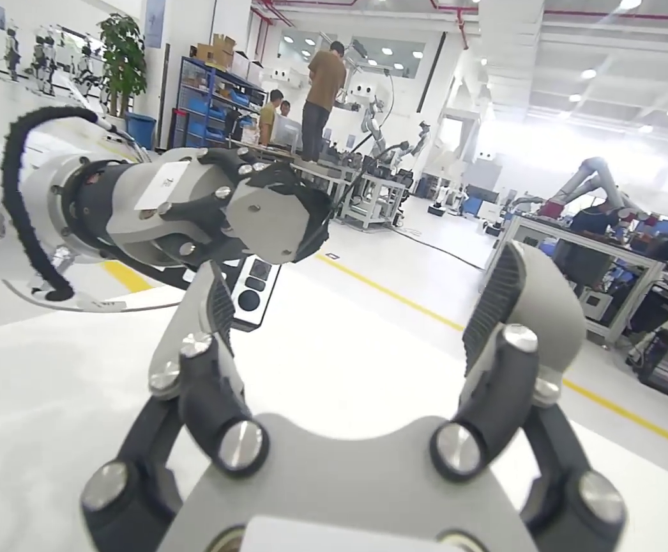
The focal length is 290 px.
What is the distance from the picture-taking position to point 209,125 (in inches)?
176.33

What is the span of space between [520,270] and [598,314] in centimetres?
353.3

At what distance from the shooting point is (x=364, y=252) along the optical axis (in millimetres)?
3272

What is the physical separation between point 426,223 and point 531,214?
2806 millimetres

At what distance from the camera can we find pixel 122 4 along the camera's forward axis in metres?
4.890

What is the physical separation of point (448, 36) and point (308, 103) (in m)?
3.924

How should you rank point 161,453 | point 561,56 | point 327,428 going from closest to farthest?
1. point 161,453
2. point 327,428
3. point 561,56

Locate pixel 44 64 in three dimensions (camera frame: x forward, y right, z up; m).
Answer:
(4.734, -4.846, 3.567)

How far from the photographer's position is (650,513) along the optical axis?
0.372 metres

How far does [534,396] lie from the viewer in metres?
0.073

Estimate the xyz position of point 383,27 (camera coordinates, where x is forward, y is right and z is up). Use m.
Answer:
(5.459, 1.063, 5.313)

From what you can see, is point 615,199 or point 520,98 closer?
point 615,199

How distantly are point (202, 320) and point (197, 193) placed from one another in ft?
0.340

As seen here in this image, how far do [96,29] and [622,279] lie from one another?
8.546m

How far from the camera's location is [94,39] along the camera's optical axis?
4.763m

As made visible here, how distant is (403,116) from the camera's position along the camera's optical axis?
5.207 metres

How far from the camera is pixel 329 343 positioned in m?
0.511

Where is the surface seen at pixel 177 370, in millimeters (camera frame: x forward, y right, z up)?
(80, -40, -24)

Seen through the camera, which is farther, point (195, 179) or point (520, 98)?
point (520, 98)

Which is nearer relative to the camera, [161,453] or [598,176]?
[161,453]

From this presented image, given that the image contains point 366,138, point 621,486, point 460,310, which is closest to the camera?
point 621,486

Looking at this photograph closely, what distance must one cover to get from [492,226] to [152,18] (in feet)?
23.001

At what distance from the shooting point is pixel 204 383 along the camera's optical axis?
7.6 centimetres
